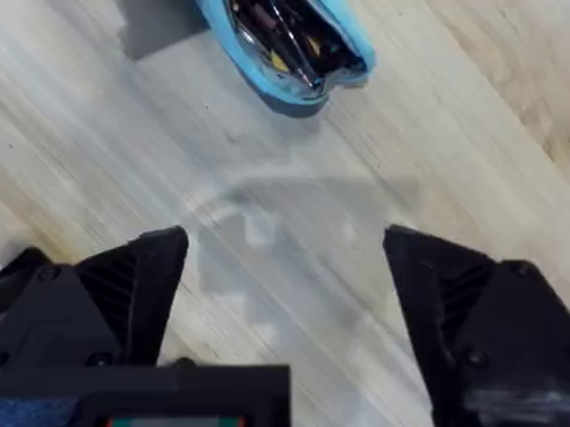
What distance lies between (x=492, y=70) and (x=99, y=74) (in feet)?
1.161

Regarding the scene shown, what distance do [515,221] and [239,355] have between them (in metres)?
0.294

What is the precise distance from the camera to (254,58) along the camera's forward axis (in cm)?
30.9

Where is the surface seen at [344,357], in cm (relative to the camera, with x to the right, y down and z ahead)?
(5.8, 14.0, 42.4)

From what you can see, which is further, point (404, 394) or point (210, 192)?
point (404, 394)

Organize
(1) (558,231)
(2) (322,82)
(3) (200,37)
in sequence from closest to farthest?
(2) (322,82) < (3) (200,37) < (1) (558,231)

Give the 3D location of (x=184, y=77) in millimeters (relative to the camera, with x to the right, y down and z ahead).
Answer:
(-89, -121, 384)

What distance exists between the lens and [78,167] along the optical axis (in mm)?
389

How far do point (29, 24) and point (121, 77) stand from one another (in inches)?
3.52

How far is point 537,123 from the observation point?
0.404 m

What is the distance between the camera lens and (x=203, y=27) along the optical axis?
37.9cm

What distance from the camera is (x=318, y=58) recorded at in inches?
13.96

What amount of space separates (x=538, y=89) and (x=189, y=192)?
33.6cm

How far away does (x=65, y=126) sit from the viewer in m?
0.384

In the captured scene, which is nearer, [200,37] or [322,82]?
[322,82]

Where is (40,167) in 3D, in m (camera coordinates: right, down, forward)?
(-0.219, -0.041, 0.387)

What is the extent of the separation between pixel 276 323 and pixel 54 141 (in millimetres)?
262

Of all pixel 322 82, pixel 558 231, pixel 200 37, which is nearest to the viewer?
pixel 322 82

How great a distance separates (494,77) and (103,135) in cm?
35.8

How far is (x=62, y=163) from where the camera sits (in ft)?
1.271

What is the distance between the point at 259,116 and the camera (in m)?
0.391

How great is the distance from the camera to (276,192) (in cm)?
40.1
